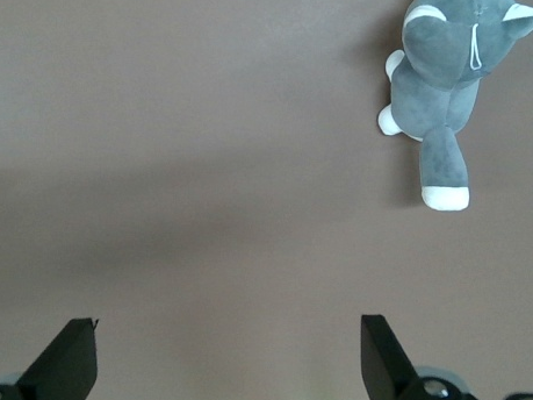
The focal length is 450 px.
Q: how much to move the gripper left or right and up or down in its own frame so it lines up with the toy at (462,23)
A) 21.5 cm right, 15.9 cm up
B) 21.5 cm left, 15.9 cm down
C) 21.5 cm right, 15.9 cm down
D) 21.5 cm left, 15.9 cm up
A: A
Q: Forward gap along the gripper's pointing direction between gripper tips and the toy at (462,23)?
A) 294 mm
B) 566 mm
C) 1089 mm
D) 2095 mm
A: A
